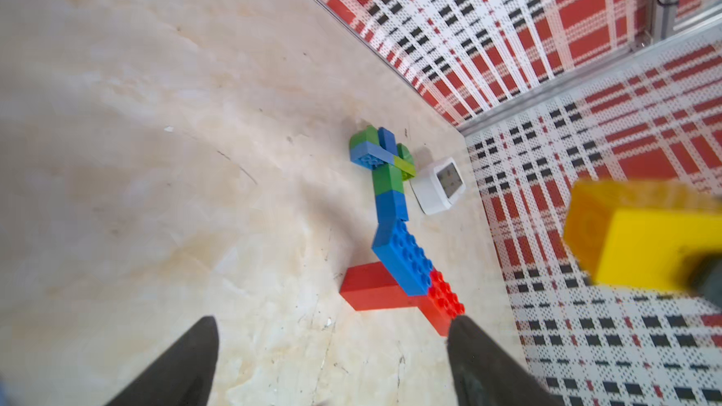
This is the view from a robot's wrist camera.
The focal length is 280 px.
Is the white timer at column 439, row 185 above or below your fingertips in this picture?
In the picture, the white timer at column 439, row 185 is above the fingertips.
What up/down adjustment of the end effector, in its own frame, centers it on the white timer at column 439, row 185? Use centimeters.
Shift 14.4 centimeters down.
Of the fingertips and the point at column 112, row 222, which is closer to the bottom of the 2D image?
The fingertips are closer to the bottom edge than the point at column 112, row 222.
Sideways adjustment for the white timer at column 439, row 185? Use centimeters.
My estimate is 18.5 centimeters right.
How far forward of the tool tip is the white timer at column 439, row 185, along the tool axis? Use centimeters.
The white timer at column 439, row 185: 35.7 centimeters.
